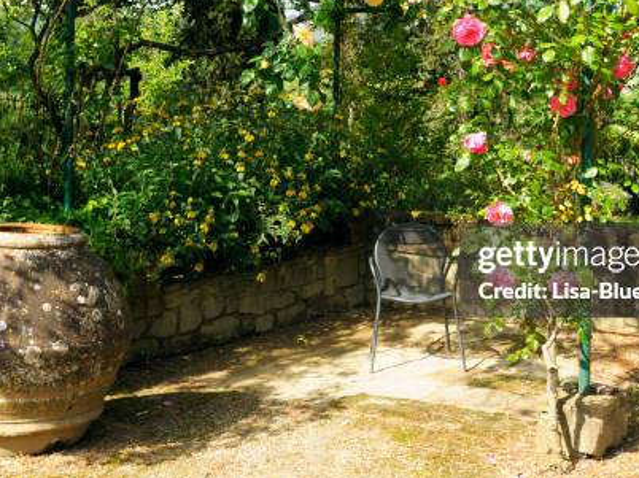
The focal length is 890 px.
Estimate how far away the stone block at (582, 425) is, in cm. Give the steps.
Opposite edges: (540, 422), (629, 422)
Physical span ≈ 37.6 cm
Apparent span = 629 - 540 = 89 px
Distance = focal length × physical span / apparent span = 890 × 37.6 / 89 = 376.0 cm
